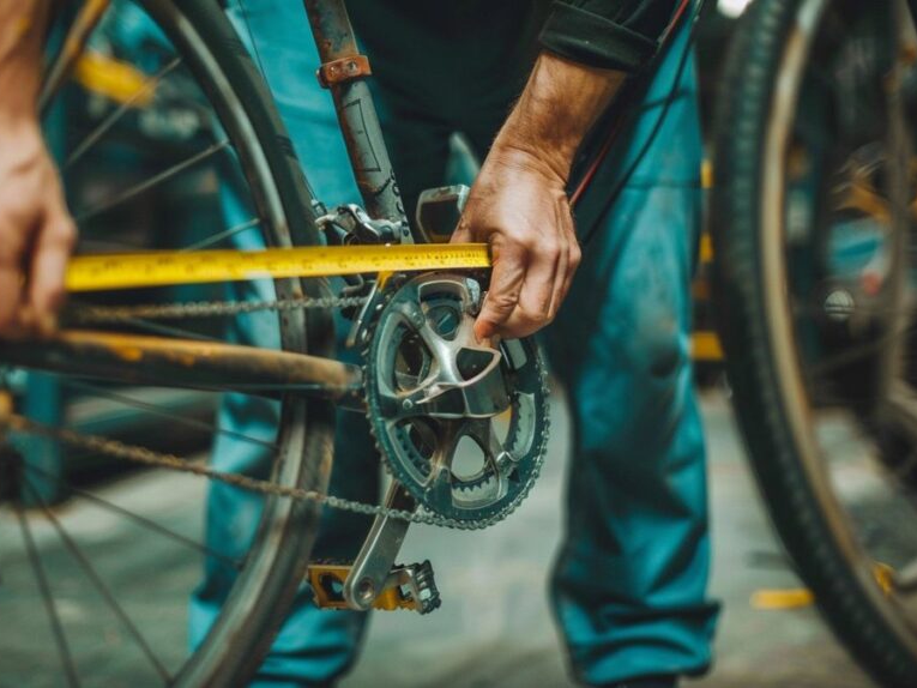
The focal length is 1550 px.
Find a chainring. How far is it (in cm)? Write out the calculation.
Location: (453, 434)
Endpoints: (404, 275), (496, 520)
Size in the image = sqrt((496 - 404)^2 + (520 - 275)^2) = 262 px
Actual size: about 20.3 cm
Distance from the camera = focal length * actual size / size in the image = 1550 * 20.3 / 262 = 120.1 cm
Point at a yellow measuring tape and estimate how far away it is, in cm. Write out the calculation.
Location: (264, 263)
Endpoints: (65, 277), (488, 255)
Size in the image = sqrt((488 - 65)^2 + (277 - 255)^2) = 424 px
Actual size: about 29.5 cm
Distance from the camera = focal length * actual size / size in the image = 1550 * 29.5 / 424 = 107.8 cm
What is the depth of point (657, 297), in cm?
145.6
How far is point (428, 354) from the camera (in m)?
1.196
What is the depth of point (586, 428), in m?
1.485
